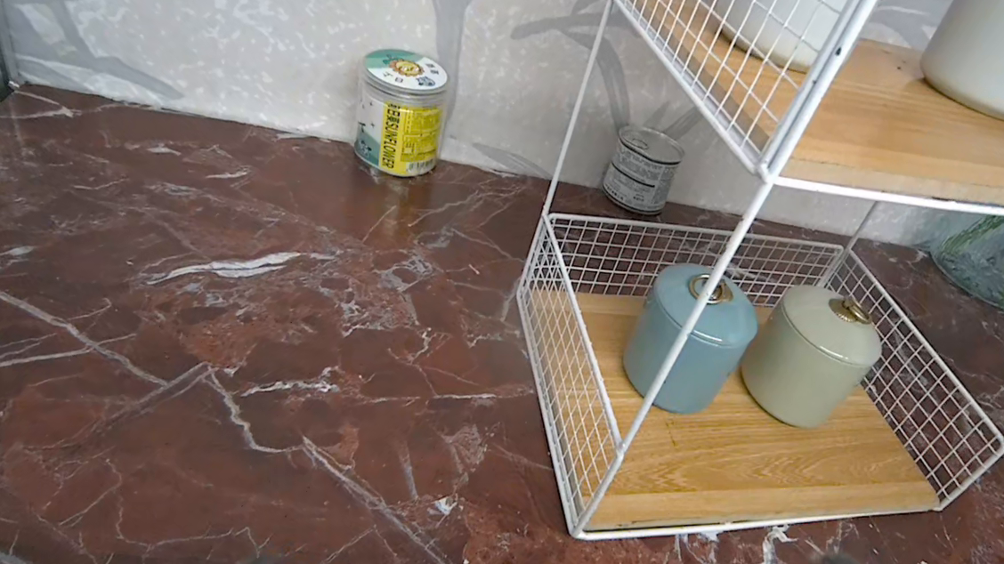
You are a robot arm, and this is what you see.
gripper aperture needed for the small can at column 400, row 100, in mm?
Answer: 79
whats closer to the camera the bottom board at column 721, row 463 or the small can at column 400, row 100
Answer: bottom board
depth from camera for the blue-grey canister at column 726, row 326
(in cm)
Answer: 39.7
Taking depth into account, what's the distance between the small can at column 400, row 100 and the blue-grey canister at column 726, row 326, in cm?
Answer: 33.1
